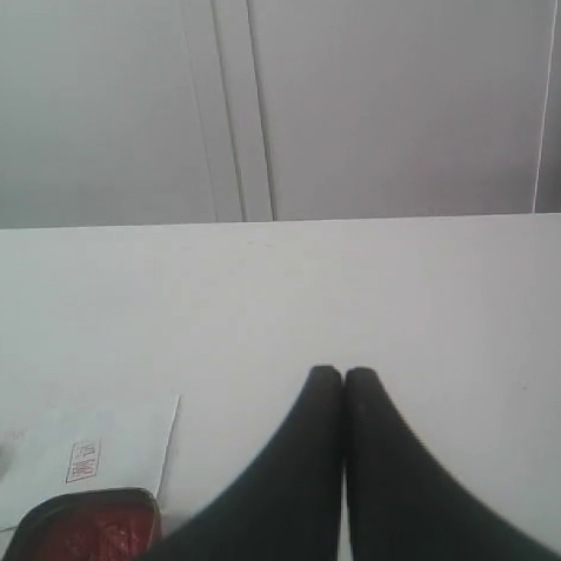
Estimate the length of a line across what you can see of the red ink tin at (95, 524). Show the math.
Physical size ≈ 8.4 cm
Edges: (19, 524), (159, 524)
Apparent size = 159 − 19 = 140 px
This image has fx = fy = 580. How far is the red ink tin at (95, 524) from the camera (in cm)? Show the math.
Depth = focal length × physical size / apparent size = 580 × 8.4 / 140 = 34.8 cm
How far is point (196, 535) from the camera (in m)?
0.064
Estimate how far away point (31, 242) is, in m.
0.747
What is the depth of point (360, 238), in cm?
69.4
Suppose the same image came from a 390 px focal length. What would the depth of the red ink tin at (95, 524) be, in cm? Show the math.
Depth = focal length × physical size / apparent size = 390 × 8.4 / 140 = 23.4 cm
